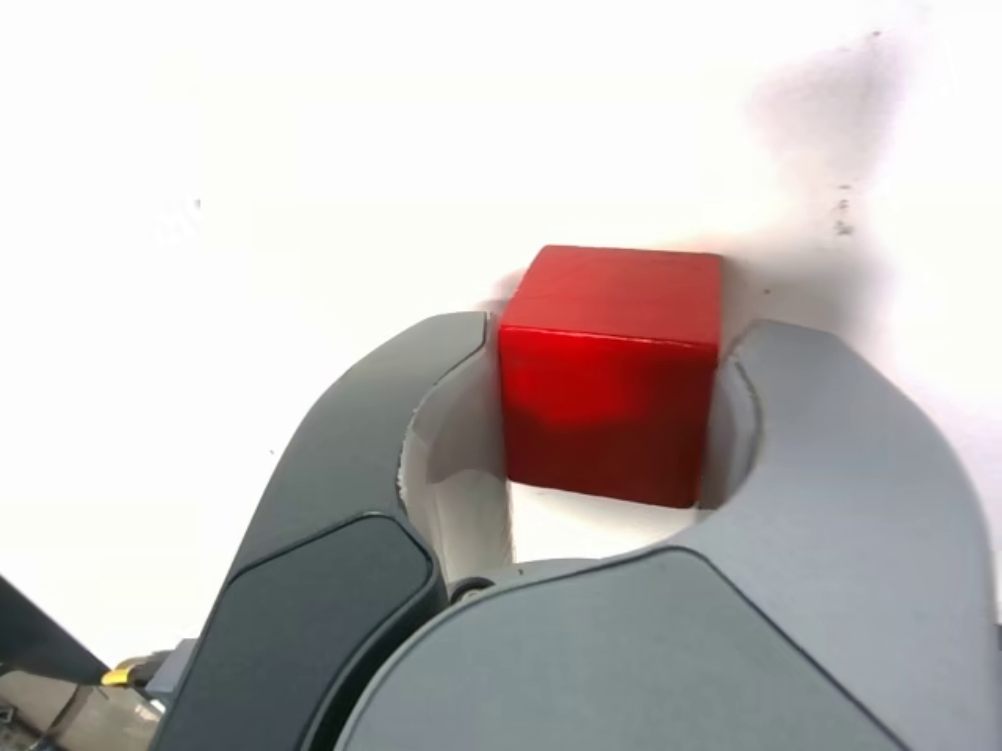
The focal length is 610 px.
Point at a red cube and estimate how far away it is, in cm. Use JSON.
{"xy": [612, 376], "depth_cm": 10.7}
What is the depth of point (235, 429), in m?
0.218
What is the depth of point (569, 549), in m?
0.206
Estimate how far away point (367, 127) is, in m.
0.140
